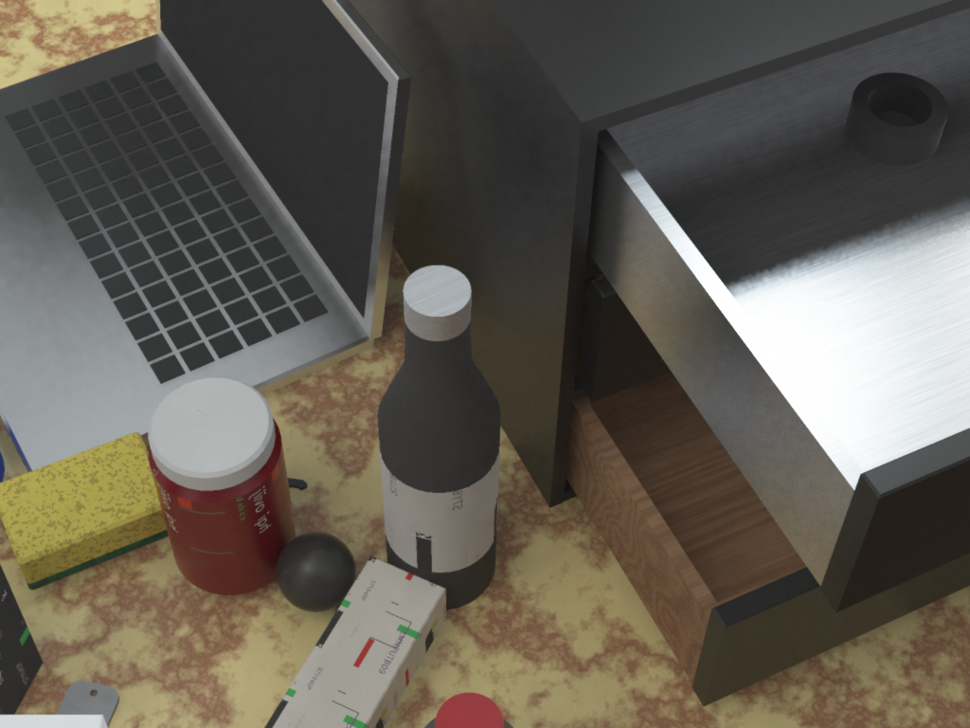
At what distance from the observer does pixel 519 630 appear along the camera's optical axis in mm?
860

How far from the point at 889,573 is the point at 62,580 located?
463 mm

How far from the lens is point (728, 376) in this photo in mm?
661

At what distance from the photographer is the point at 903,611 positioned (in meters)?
0.852

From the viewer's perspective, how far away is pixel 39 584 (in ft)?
2.851

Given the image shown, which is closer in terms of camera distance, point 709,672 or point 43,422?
point 709,672

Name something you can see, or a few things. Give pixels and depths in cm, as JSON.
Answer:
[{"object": "bottle", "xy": [440, 445], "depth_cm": 75.2}, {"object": "laptop", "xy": [193, 214], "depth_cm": 103.0}]

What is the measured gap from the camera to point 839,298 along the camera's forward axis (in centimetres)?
73.9

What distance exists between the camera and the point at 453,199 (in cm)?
87.8

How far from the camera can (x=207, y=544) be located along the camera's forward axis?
82.4 cm

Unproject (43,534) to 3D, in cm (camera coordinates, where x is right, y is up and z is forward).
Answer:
(-23.8, -9.1, 85.8)

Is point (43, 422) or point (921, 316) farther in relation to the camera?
point (43, 422)

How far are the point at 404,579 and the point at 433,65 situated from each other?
0.884 ft

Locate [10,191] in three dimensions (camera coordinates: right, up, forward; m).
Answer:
(-0.309, 0.112, 1.040)

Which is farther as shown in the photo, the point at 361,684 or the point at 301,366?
the point at 301,366

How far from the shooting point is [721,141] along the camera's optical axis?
80.2cm

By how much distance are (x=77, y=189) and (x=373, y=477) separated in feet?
0.973

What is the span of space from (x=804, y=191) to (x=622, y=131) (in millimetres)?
96
